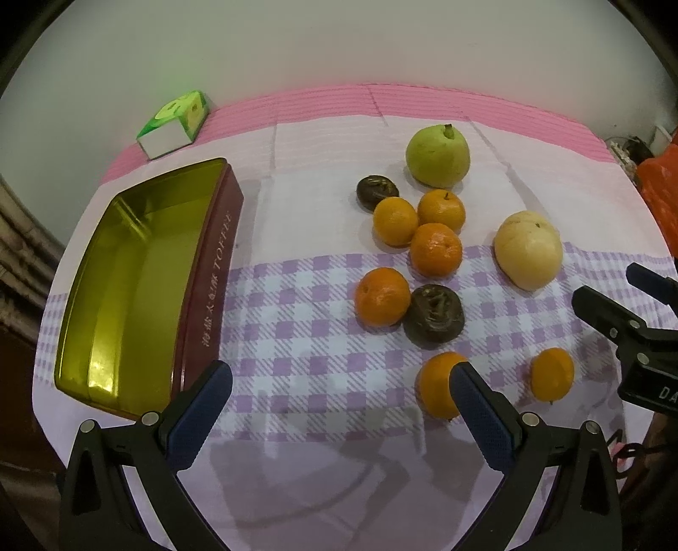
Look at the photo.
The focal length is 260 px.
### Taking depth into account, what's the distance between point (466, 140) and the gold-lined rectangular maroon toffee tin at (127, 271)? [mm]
About 453 millimeters.

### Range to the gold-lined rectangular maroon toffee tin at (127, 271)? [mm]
Somewhere near 217 millimeters.

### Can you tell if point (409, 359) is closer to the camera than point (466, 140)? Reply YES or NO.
YES

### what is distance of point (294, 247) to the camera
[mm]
Estimated at 214 millimeters.

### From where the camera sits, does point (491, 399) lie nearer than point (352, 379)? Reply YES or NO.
YES

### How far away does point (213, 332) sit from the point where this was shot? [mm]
173 millimeters from the camera.

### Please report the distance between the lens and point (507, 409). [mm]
It's roughly 67 millimeters from the lens.

